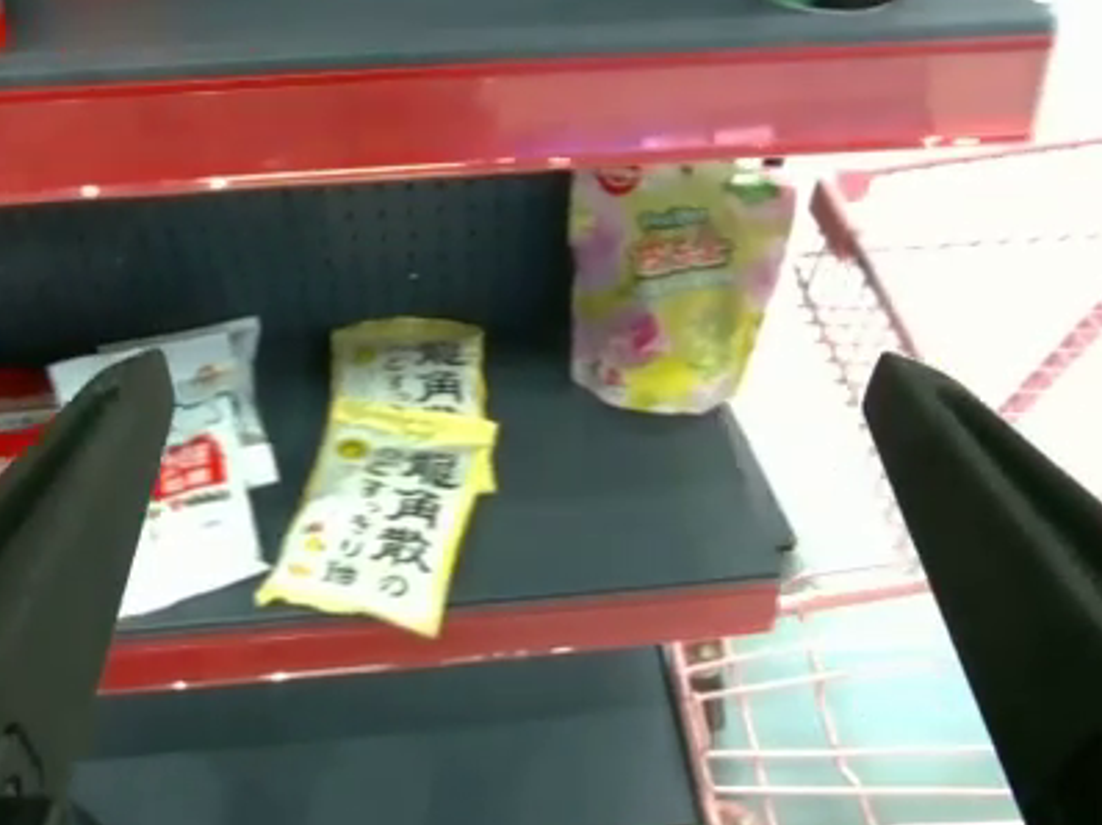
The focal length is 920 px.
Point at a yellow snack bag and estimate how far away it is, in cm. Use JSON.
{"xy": [377, 527], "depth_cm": 65.9}
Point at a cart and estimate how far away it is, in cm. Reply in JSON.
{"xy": [845, 754], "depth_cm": 101.9}
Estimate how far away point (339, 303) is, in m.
0.796
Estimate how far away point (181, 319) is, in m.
0.796
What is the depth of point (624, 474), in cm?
72.1
